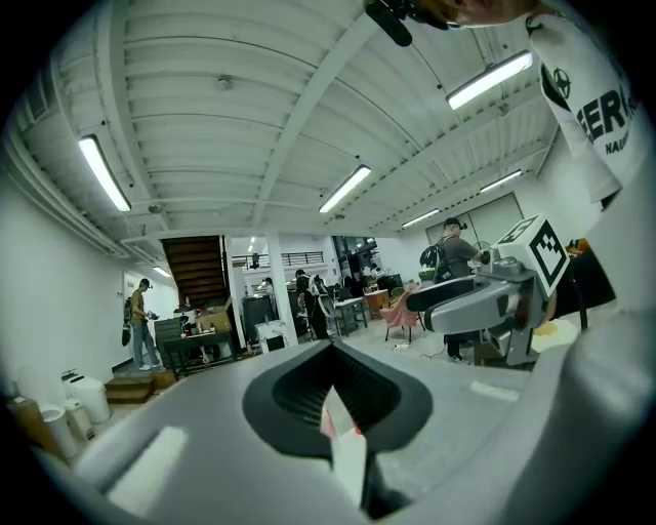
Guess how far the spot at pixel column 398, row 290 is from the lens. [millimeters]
4328mm
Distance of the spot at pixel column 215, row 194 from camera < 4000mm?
yes
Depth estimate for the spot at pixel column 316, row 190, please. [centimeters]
250.6cm
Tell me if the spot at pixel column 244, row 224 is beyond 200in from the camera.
no
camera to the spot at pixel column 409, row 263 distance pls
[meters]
4.826m
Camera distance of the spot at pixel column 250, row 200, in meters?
2.005m
